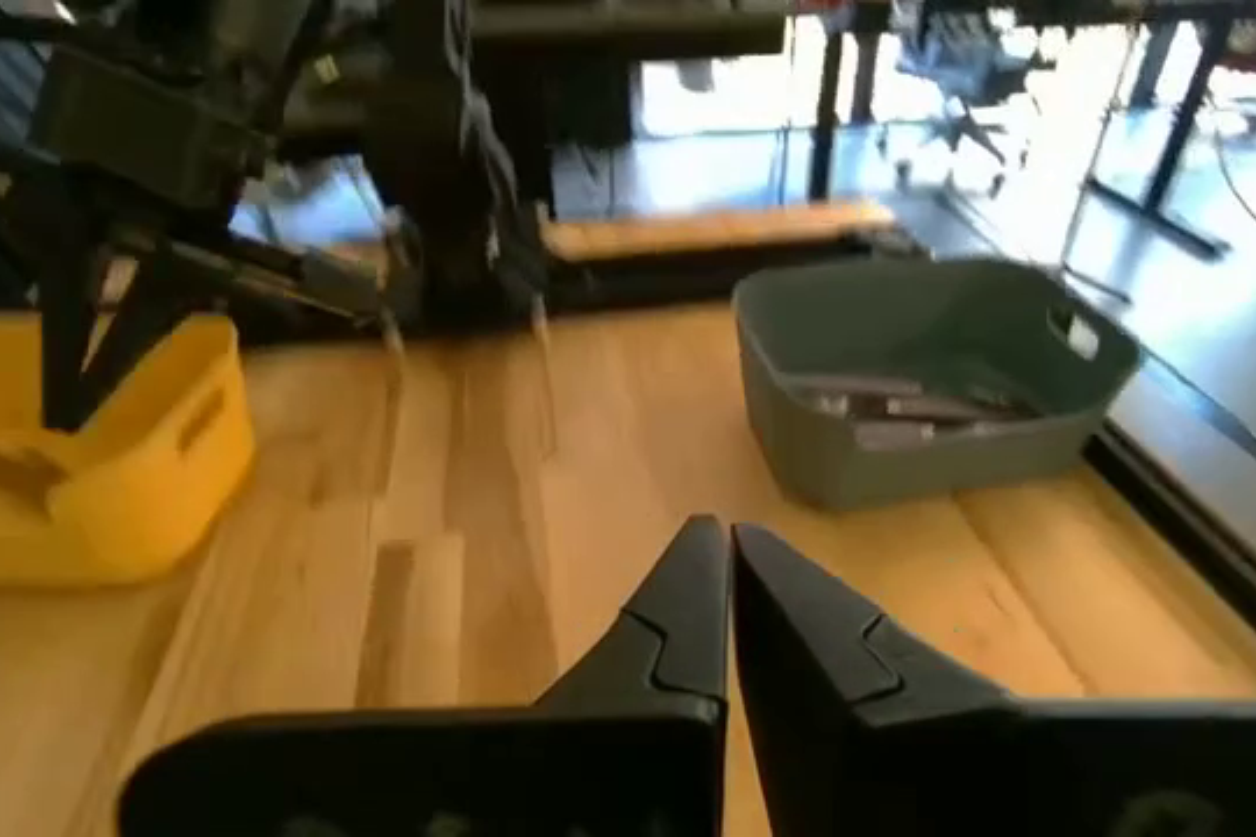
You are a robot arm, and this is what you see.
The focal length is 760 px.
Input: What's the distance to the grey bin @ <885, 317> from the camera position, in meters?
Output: 0.496
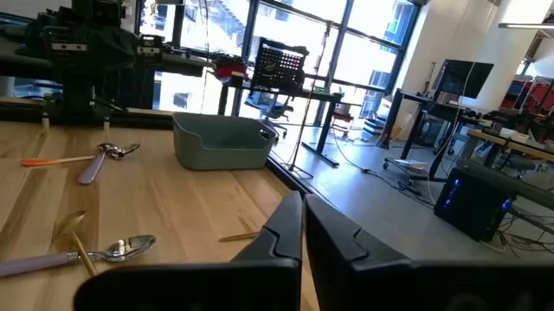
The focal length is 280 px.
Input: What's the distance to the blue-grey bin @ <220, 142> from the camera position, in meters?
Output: 0.670
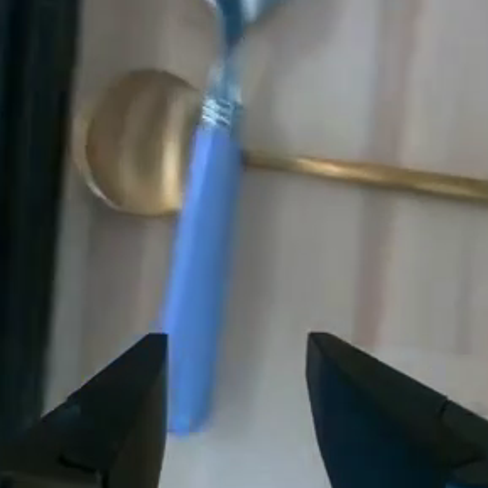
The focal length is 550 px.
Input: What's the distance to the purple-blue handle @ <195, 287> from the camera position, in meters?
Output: 0.143
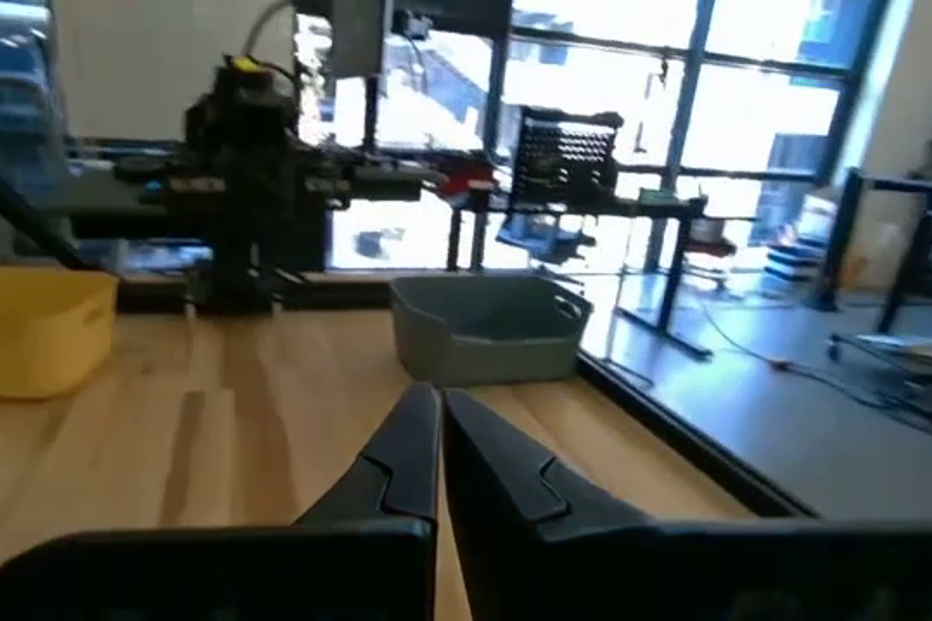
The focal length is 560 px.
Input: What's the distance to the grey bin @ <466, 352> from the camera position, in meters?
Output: 0.542
